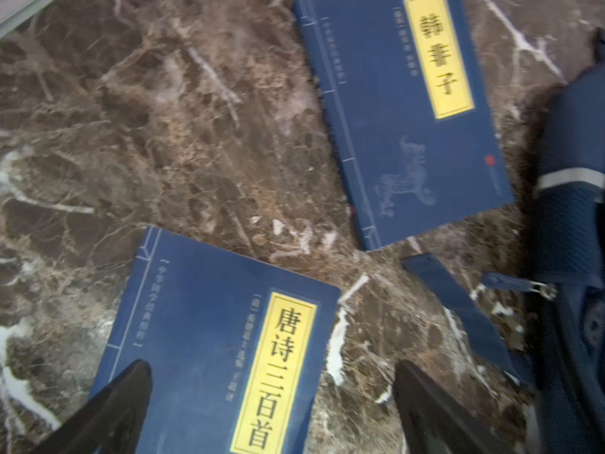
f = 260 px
Question: Along the camera's depth axis, how much farther is pixel x=321, y=373 than pixel x=155, y=224? Answer in a sentence.
Answer: Pixel x=321, y=373 is more remote from the camera than pixel x=155, y=224 by 3.0 centimetres.

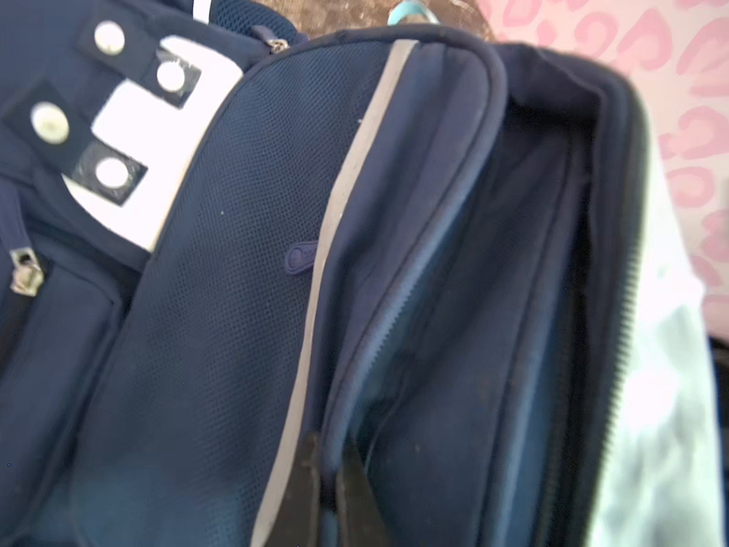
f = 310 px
Question: Along the camera's depth axis, how much farther is pixel x=286, y=343 than pixel x=364, y=291? Answer in a sentence.
Answer: Pixel x=286, y=343 is more remote from the camera than pixel x=364, y=291 by 3.2 centimetres.

